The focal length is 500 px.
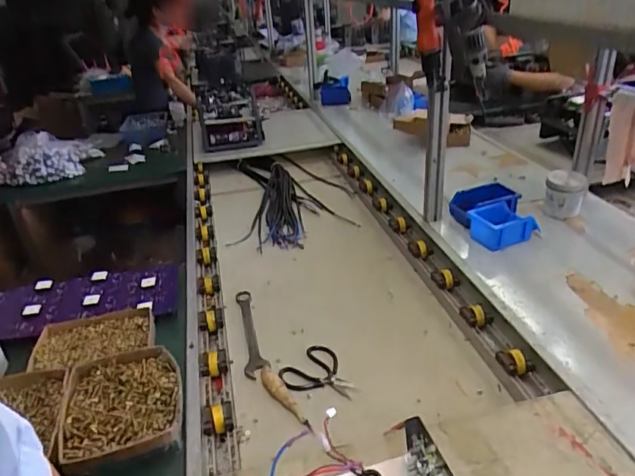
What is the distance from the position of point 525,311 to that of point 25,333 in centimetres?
103.2

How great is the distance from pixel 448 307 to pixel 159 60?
2074 mm

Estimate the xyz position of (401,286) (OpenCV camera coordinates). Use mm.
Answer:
(218, 124, 1299)

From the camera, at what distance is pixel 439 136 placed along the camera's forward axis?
1484 mm

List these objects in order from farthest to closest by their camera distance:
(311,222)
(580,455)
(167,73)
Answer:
1. (167,73)
2. (311,222)
3. (580,455)

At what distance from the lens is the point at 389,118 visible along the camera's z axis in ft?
8.825

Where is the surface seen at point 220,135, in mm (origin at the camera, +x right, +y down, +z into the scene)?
(-393, -415, 2037)

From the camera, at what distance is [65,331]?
101.0 centimetres

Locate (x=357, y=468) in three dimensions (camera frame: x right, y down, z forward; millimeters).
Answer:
(45, 258, 566)

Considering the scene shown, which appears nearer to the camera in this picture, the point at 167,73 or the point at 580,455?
the point at 580,455

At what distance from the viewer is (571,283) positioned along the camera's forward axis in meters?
1.129

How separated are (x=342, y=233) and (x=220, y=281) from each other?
44.3cm

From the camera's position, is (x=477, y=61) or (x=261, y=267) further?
(x=261, y=267)

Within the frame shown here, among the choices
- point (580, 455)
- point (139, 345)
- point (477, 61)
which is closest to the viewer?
point (580, 455)

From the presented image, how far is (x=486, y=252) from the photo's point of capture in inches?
51.06

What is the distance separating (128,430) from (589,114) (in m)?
1.439

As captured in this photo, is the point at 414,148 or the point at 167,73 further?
the point at 167,73

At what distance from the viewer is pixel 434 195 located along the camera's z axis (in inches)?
58.61

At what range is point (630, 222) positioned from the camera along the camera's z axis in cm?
141.1

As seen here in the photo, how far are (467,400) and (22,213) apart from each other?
1734 mm

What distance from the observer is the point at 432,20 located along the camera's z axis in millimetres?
1320

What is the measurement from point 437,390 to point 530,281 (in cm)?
36.3

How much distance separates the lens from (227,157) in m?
2.097
